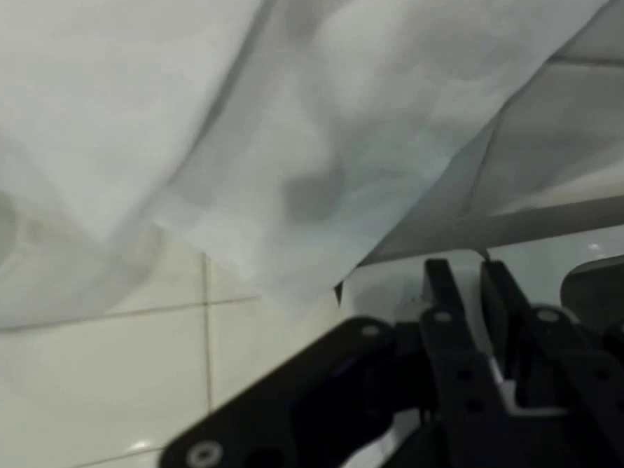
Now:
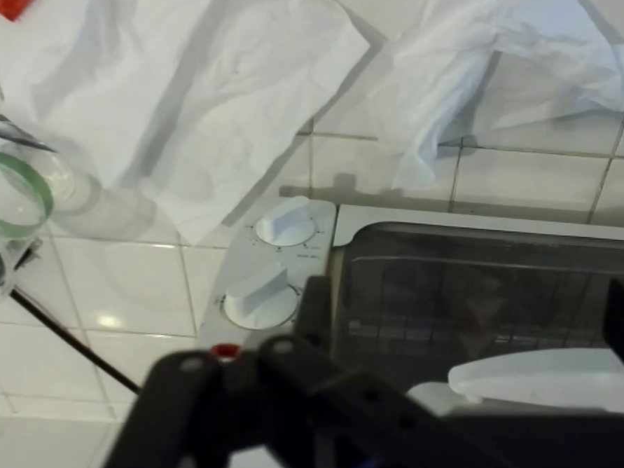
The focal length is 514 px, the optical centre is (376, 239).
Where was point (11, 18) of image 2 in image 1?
out of view
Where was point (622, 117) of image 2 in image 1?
out of view
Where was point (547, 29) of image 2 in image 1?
out of view
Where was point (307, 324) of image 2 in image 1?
on the gripper
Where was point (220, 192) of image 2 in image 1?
[358, 205]
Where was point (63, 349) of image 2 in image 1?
out of view
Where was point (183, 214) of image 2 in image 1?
[261, 260]
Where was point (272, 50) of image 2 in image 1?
out of view
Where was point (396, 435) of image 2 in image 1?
on the gripper
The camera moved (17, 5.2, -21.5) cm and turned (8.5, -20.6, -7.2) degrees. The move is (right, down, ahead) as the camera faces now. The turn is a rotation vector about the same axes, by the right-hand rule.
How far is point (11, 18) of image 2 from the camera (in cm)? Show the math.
In image 1: out of view, so can't triangulate
Depth by eye ≈ 33.6 cm
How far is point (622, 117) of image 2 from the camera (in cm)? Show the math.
In image 1: out of view, so can't triangulate
Depth by eye ≈ 36.5 cm
